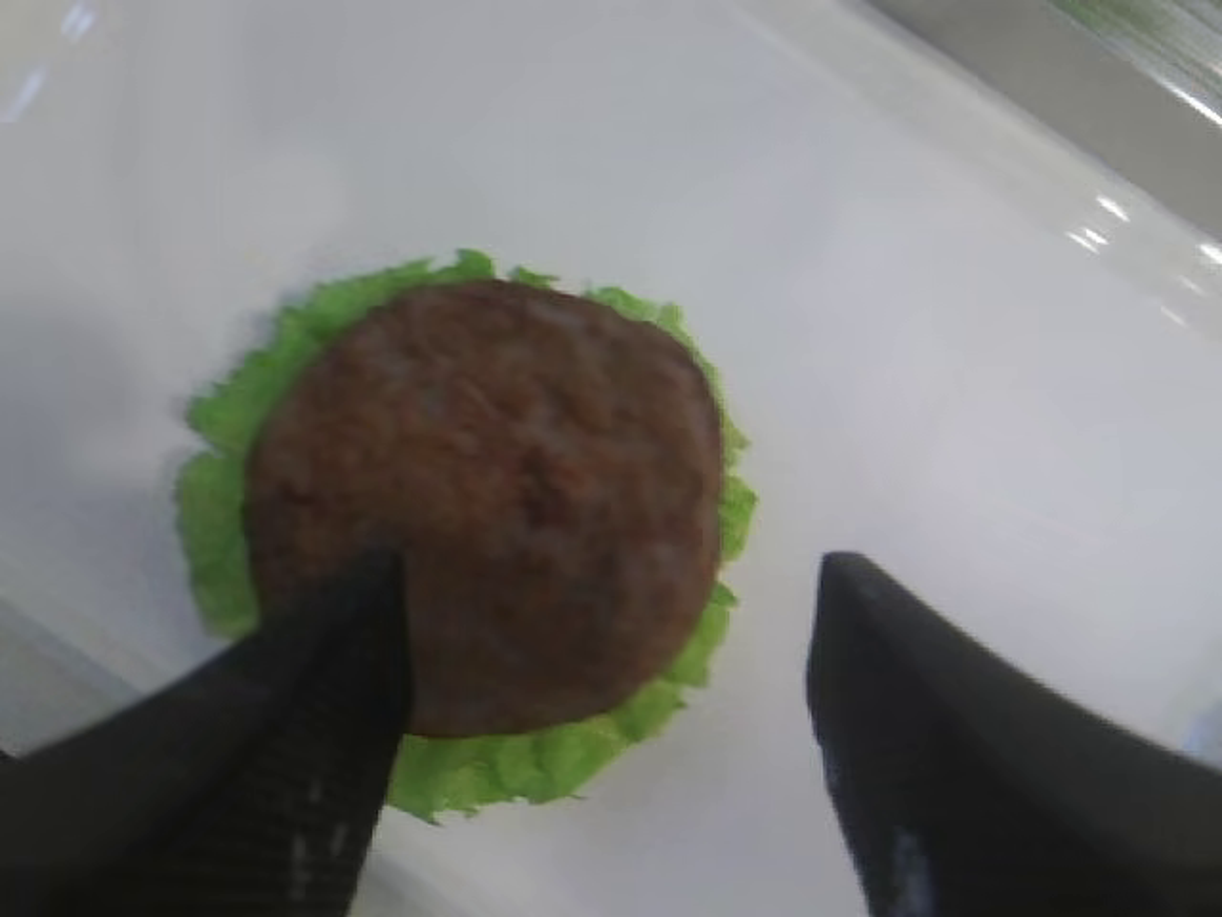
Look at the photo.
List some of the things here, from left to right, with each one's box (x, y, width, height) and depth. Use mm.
- white plastic tray: [0, 0, 1222, 917]; 218 mm
- green lettuce leaf: [176, 250, 580, 571]; 181 mm
- brown burger patty: [244, 281, 478, 456]; 175 mm

